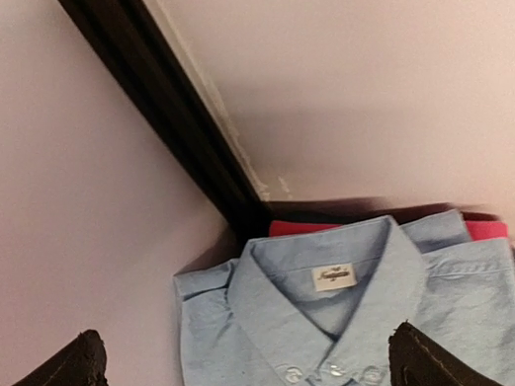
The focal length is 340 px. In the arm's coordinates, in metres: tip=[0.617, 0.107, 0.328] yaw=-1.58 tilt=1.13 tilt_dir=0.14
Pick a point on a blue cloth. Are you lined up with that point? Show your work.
Blue cloth: pixel (267, 340)
Going straight down, the gripper lands at: (317, 379)
Offset right in the image ≈ -0.034 m
Offset up in the image ≈ 0.034 m
Image right, in the arm's axes = (cos(yaw), sin(yaw)) = (cos(-1.58), sin(-1.58)) = (-0.009, -1.000)
Image up, in the arm's axes = (-sin(yaw), cos(yaw)) = (1.000, -0.009)
Move = offset right × image right + offset up × image up = -0.034 × (-0.009, -1.000) + 0.034 × (1.000, -0.009) = (0.034, 0.034) m
Goal = tip + move = (0.617, 0.107) + (0.034, 0.034) = (0.651, 0.141) m
Distance to move = √(0.034² + 0.034²) = 0.048 m
Lined up (within 0.02 m)? 0.048 ≥ 0.02, so no
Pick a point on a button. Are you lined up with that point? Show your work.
Button: pixel (294, 374)
Going straight down, the gripper lands at: (317, 379)
Offset right in the image ≈ -0.017 m
Offset up in the image ≈ 0.006 m
Image right, in the arm's axes = (cos(yaw), sin(yaw)) = (cos(-1.58), sin(-1.58)) = (-0.009, -1.000)
Image up, in the arm's axes = (-sin(yaw), cos(yaw)) = (1.000, -0.009)
Move = offset right × image right + offset up × image up = -0.017 × (-0.009, -1.000) + 0.006 × (1.000, -0.009) = (0.006, 0.017) m
Goal = tip + move = (0.617, 0.107) + (0.006, 0.017) = (0.623, 0.124) m
Distance to move = √(0.006² + 0.017²) = 0.018 m
Lined up (within 0.02 m)? 0.018 < 0.02, so yes
